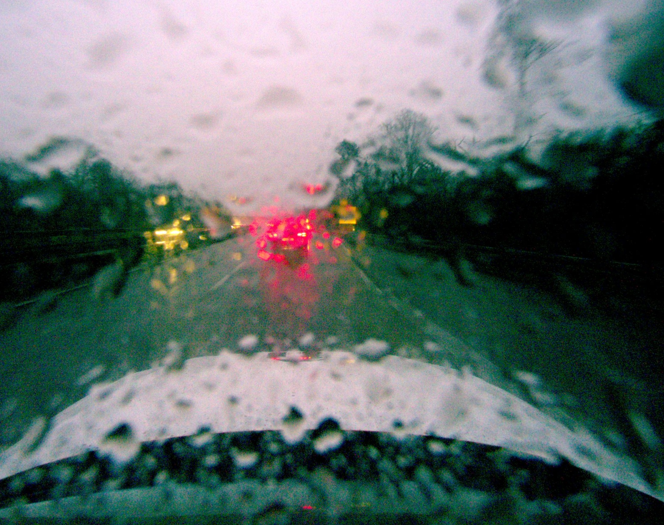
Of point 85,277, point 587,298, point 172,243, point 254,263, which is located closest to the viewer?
point 587,298

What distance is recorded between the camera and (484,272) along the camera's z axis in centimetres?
1099

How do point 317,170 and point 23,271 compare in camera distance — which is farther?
point 317,170

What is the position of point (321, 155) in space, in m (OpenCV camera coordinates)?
(-1.25, -13.84, 43.58)

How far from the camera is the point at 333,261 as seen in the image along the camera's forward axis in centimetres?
4575

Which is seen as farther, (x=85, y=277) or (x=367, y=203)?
(x=367, y=203)

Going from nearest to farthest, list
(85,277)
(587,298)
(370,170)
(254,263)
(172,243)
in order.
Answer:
1. (587,298)
2. (85,277)
3. (254,263)
4. (172,243)
5. (370,170)

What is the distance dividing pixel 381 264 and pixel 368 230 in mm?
4617

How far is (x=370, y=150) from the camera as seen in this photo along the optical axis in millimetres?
43341

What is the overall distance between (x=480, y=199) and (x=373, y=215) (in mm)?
17629

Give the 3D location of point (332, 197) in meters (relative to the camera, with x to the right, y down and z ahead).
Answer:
(0.05, -8.49, 44.91)

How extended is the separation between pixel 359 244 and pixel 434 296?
38.3 m

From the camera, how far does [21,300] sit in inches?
249

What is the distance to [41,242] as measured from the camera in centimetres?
943

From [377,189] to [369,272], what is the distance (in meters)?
10.6

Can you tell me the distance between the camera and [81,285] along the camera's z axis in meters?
8.20

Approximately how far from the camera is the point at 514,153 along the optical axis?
2763 cm

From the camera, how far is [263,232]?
14008mm

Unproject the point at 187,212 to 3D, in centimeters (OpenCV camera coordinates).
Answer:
(-1098, -373, 2478)

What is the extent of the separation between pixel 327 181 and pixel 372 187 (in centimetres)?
577

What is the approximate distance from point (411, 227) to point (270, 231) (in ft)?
65.4

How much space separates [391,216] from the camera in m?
45.0

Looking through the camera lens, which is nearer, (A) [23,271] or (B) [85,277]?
(A) [23,271]
